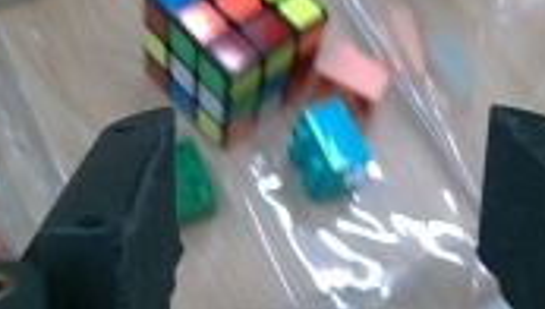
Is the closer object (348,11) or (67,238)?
(67,238)

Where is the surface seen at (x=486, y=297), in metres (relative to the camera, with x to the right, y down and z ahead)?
(0.090, 0.060, 0.291)

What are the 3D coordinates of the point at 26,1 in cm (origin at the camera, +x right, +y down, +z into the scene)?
(-12.1, -7.6, 33.4)

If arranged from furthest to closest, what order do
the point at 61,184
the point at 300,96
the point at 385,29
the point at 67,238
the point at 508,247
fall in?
the point at 385,29, the point at 300,96, the point at 61,184, the point at 508,247, the point at 67,238

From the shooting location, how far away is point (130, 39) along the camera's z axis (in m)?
0.33

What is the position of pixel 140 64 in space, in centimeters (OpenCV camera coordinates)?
(-6.3, -4.3, 32.6)

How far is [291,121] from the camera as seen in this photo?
0.32 m

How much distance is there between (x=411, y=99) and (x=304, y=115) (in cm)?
7.4

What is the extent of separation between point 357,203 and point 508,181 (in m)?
0.21

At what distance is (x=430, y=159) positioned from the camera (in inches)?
12.61

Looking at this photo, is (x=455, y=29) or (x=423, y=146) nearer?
(x=423, y=146)

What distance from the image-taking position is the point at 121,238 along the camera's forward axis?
0.07 meters

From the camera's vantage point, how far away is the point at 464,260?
0.30m

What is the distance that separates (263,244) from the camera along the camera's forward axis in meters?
0.29

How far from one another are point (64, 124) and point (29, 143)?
0.056ft

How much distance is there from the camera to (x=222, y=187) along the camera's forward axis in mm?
302

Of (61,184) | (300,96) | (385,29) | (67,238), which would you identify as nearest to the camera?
(67,238)

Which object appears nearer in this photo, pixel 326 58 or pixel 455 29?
pixel 326 58

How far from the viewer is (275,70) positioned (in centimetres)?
28.5

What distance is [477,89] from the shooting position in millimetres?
344

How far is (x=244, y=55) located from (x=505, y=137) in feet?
0.59

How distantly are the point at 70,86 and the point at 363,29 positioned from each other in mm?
148

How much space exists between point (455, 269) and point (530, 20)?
6.15 inches
